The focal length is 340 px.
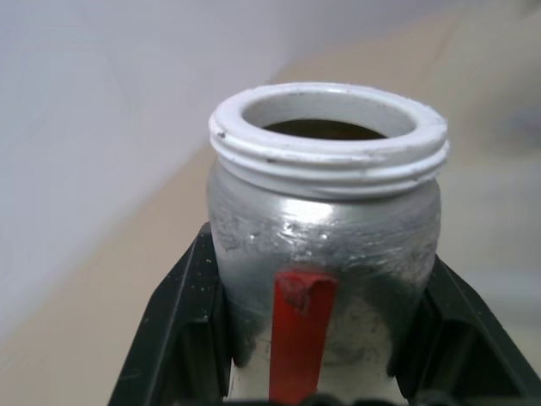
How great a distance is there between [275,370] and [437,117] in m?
0.057

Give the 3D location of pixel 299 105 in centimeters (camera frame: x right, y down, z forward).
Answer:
(0.6, -2.0, 6.9)

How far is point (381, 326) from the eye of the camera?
2.37 inches

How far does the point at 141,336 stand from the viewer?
2.24 inches

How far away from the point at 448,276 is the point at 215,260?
4.7cm

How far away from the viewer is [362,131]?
69 mm

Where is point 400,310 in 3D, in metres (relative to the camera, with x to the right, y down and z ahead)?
(0.023, 0.019, 0.061)

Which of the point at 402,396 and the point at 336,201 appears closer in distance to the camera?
the point at 336,201

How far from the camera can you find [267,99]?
0.067m

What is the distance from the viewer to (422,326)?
6.4 cm

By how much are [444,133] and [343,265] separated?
1.13 inches

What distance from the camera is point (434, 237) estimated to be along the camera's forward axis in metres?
0.061

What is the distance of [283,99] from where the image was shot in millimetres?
68

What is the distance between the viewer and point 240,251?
58 mm

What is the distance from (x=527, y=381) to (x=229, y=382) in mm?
55

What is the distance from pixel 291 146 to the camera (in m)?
0.051

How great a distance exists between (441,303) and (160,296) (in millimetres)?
52

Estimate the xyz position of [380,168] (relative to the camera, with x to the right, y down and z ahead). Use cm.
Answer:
(1.7, -0.5, 5.1)
